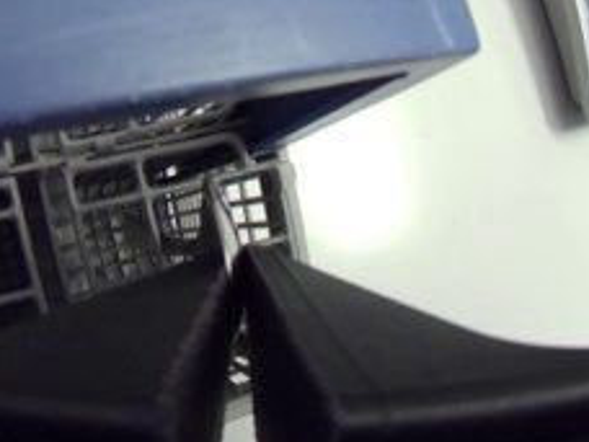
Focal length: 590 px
Depth reading at the spot at (585, 84)? Measure in centimeters. Answer: Around 34.7 centimetres
How much depth separates the spot at (295, 125) from the spot at (375, 156)? Measure in centimeters. Answer: Around 18.8 centimetres
Judging by depth only, is the spot at (50, 277) nearer to the viewer than the spot at (306, 213)? Write 1 for yes and 0 for no. Answer: 1
Tell me the distance between the spot at (337, 308) and the spot at (585, 84). Measure in centimeters. Answer: Around 34.6 centimetres
What's the length of the vector from the spot at (50, 277) to the spot at (375, 156)? Measure in centimeters. Answer: Around 21.0 centimetres
I'd like the distance from the camera to the spot at (337, 308). Measure in centimeters. Answer: Around 7.3 centimetres
How far does the camera sit from the spot at (391, 47)? Measure in centimeters. Answer: Around 6.0 centimetres
